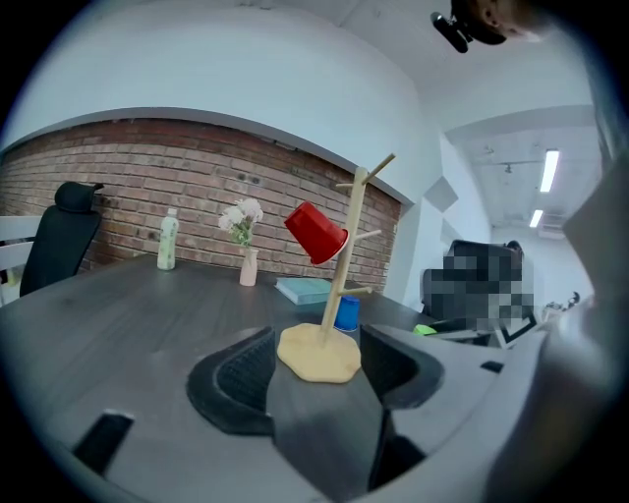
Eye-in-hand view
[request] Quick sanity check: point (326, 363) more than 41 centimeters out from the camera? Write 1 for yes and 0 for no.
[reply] 0
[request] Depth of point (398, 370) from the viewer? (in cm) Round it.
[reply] 6 centimeters
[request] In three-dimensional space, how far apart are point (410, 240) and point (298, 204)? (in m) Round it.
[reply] 0.84 meters
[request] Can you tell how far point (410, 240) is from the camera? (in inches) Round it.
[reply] 39 inches
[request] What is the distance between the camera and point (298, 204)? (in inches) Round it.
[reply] 30 inches
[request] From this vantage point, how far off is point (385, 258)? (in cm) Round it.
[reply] 110 centimeters
